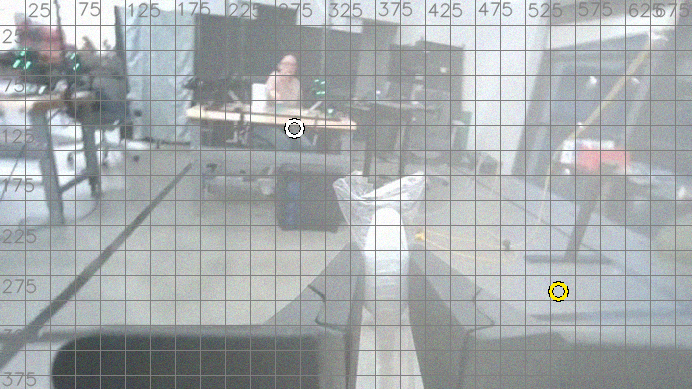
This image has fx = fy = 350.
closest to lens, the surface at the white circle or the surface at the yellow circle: the surface at the yellow circle
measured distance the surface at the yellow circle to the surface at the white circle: 2.27 m
